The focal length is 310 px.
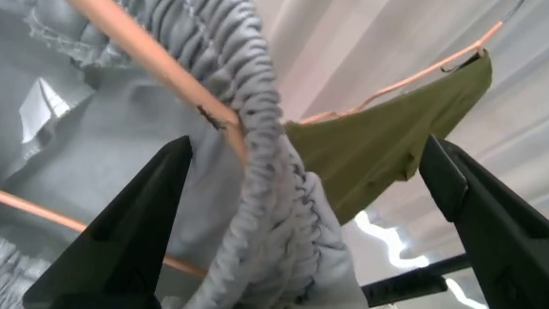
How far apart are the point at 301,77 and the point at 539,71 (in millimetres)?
718

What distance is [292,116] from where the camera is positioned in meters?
1.26

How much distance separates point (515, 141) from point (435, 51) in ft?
1.28

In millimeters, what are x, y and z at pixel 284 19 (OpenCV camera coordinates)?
(34, -462, 1033)

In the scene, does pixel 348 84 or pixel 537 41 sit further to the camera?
pixel 348 84

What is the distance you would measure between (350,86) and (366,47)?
15.2 cm

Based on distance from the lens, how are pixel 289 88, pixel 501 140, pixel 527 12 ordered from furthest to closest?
pixel 289 88 > pixel 501 140 > pixel 527 12

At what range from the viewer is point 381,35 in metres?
0.92

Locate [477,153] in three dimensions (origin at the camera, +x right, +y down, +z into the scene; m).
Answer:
(0.685, -0.003, 0.994)

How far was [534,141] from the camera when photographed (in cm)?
89.5

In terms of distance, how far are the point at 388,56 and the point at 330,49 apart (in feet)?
0.65

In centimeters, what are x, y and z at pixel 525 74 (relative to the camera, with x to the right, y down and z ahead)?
(69.5, -22.1, 80.3)

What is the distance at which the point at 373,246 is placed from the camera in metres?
1.40

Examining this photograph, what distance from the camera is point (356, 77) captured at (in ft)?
3.41

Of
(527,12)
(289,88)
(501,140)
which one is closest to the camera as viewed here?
(527,12)

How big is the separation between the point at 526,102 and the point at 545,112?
2.38 inches

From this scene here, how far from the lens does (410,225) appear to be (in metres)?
1.34

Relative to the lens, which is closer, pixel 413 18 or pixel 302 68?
pixel 413 18

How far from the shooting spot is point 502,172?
99.1 cm

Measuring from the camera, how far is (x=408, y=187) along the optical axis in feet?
3.93

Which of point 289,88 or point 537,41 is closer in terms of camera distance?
point 537,41

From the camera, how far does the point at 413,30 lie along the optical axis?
2.843 feet

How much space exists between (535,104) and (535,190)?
0.33 metres
